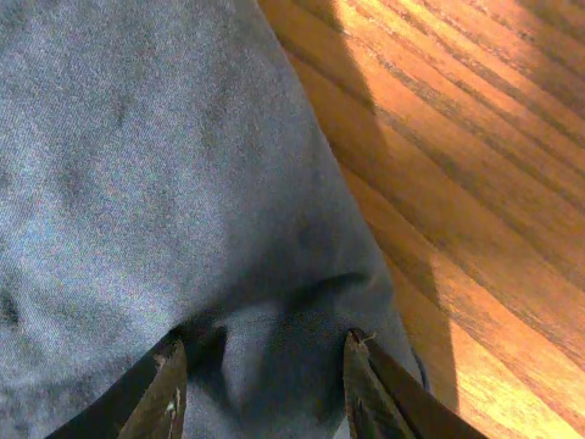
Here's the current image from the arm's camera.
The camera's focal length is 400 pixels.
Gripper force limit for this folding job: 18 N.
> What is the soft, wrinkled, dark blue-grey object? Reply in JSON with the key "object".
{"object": "fabric"}
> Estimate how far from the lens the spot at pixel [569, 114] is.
The spot at pixel [569, 114] sits about 0.117 m away.
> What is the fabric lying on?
The fabric is lying on a brown wooden surface.
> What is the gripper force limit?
18 N
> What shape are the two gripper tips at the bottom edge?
Narrow and tapered
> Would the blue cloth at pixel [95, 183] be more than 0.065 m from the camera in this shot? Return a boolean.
True
